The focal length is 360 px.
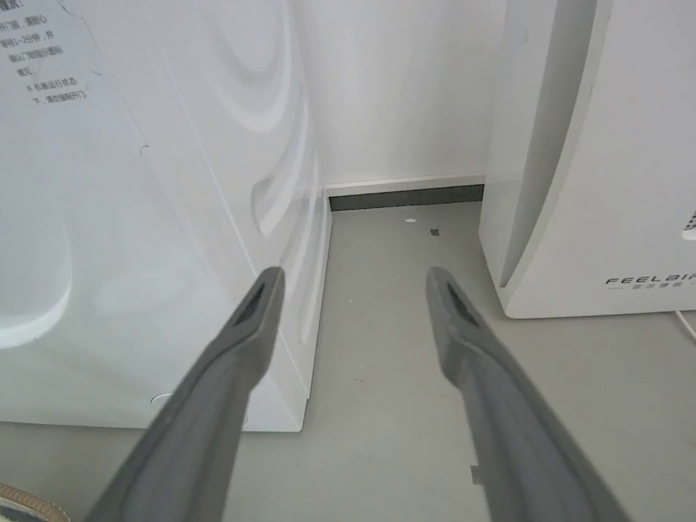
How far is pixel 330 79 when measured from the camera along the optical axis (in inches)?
25.28

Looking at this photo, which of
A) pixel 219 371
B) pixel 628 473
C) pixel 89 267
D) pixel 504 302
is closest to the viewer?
pixel 219 371

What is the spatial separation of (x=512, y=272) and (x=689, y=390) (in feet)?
0.89

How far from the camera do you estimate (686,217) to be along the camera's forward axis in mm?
385

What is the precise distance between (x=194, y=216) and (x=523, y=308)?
0.48 meters

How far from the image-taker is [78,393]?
0.42 meters

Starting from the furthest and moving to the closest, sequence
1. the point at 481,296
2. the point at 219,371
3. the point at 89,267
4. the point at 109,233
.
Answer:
the point at 481,296
the point at 89,267
the point at 109,233
the point at 219,371

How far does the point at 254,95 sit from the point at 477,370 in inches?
14.14

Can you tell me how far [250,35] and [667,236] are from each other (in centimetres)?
51.8

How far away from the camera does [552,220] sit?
40.2 cm

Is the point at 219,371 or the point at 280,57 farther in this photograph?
the point at 280,57

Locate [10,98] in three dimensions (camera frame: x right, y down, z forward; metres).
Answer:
(-0.170, -0.082, 0.172)

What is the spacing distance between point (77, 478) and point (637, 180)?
78.2cm

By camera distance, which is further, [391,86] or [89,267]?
[391,86]

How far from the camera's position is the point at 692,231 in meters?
0.40

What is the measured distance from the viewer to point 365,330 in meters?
0.60

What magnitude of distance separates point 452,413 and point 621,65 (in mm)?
425

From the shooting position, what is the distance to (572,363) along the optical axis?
504mm

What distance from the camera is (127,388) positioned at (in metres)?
0.40

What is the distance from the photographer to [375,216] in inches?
32.21

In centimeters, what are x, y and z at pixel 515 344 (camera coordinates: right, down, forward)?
(25.3, 12.6, 53.9)

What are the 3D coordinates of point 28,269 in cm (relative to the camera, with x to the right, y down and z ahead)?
(-27.1, 0.7, 29.5)

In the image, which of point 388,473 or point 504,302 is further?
point 504,302
